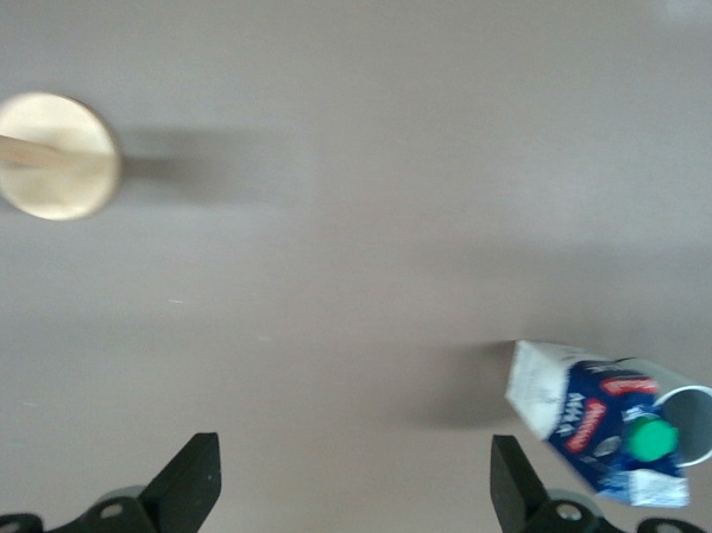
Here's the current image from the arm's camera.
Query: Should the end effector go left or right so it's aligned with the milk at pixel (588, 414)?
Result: Right.
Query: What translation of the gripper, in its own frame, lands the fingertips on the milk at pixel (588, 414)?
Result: 0.177 meters to the right; 0.059 meters down; 0.205 meters forward.
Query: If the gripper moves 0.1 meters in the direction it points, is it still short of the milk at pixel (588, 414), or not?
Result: Yes.
